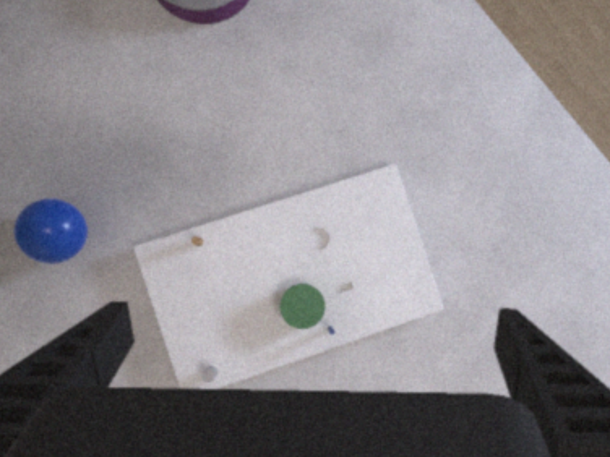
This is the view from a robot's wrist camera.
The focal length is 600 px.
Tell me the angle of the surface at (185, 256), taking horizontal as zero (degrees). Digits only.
0
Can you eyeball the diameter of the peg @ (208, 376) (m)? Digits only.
0.009
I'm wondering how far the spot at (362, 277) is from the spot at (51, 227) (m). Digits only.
0.224
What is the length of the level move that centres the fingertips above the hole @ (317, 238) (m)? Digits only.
0.041
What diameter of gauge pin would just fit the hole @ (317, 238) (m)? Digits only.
0.018
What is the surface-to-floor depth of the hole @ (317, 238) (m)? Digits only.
0.003
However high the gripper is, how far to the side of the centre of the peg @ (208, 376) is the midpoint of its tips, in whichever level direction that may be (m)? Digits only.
0.090
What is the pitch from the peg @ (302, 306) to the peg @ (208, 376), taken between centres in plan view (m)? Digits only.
0.084
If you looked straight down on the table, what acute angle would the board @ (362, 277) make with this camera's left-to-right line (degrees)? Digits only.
18
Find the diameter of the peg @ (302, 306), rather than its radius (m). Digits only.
0.033
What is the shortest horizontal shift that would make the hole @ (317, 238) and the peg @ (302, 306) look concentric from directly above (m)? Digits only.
0.052
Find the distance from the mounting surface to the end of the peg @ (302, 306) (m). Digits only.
0.019
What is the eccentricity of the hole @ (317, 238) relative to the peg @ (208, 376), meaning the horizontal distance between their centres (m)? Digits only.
0.128
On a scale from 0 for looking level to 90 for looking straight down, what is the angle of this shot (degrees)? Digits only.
86
